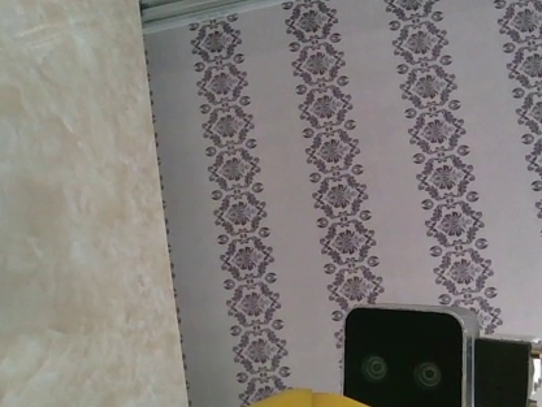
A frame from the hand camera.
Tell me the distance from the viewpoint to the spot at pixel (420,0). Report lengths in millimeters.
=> 667
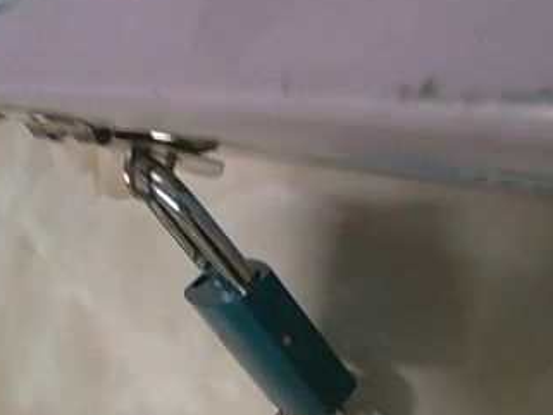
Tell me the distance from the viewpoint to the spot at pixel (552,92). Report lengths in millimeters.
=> 31
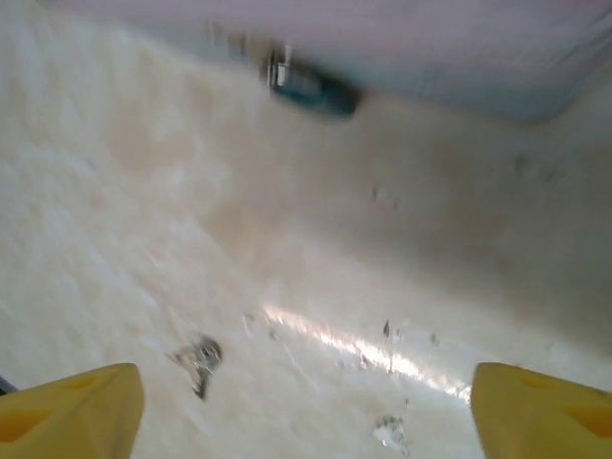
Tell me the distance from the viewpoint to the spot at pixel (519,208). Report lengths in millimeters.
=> 135
